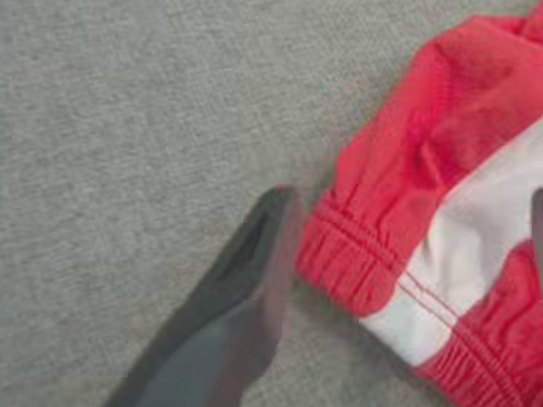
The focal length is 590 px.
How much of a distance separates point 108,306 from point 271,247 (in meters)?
0.069

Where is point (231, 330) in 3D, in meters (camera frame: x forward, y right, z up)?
(0.078, -0.005, -0.016)

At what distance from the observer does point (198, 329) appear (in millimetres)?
78

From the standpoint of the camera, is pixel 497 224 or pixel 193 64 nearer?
pixel 497 224

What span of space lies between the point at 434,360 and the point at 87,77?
11.4 centimetres

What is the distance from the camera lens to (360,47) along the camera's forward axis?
187mm

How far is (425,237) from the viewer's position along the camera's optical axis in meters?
0.144

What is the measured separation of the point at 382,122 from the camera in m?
0.149

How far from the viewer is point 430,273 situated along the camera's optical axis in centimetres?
14.2

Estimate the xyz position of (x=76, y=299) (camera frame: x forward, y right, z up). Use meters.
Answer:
(0.145, -0.043, -0.021)

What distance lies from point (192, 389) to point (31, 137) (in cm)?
10.2

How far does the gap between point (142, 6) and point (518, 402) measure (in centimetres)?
14.5

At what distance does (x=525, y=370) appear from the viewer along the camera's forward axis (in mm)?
132

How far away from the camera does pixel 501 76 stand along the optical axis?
147 mm

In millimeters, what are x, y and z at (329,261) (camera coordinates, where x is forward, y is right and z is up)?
(136, 14, -13)

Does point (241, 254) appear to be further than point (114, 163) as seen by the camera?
No

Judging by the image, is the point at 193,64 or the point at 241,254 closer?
the point at 241,254

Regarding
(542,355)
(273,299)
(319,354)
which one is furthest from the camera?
(319,354)

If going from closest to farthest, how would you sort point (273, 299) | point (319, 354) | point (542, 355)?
point (273, 299) < point (542, 355) < point (319, 354)

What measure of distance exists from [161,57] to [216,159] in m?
0.033

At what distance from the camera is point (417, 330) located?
0.457 feet

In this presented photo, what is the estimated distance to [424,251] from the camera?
14.3cm

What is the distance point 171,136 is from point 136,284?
39 mm
